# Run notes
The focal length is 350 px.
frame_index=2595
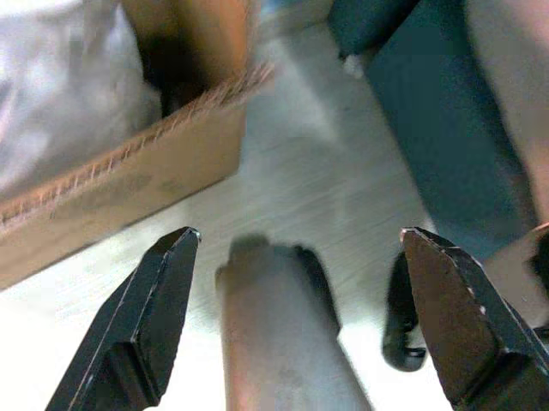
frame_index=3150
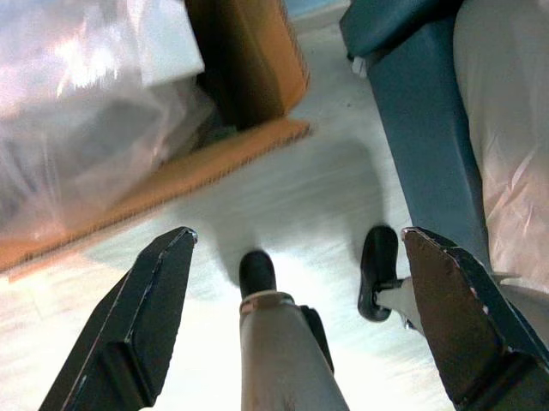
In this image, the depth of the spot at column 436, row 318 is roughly 9 cm.
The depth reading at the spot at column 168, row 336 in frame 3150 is 9 cm.
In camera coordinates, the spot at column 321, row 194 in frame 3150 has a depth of 67 cm.
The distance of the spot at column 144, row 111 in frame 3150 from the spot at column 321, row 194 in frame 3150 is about 46 cm.
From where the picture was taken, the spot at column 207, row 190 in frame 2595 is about 56 cm away.
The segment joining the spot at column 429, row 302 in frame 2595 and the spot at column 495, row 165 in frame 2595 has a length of 40 cm.
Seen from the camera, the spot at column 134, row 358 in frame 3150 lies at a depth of 7 cm.
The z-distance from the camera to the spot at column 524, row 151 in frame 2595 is 38 cm.
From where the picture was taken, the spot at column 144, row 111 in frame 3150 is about 26 cm away.
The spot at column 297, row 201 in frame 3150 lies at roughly 67 cm from the camera.
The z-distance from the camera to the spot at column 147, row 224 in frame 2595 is 55 cm.
